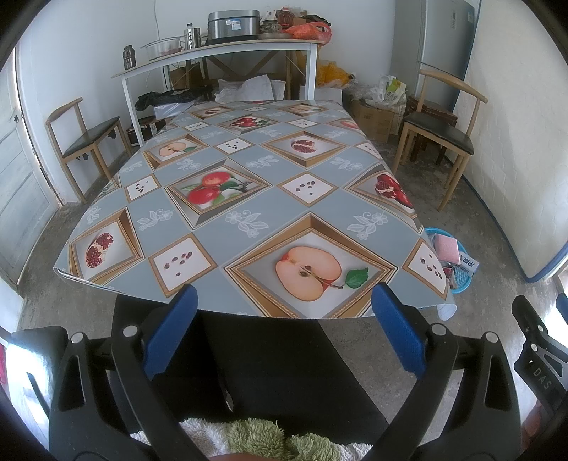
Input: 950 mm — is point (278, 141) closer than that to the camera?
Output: yes
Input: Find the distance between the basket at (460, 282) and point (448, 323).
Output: roughly 195 mm
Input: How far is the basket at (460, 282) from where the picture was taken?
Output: Depth: 523 mm.
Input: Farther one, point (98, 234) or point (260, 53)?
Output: Point (260, 53) sits farther back.
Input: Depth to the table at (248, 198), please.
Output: I'd estimate 305 mm.
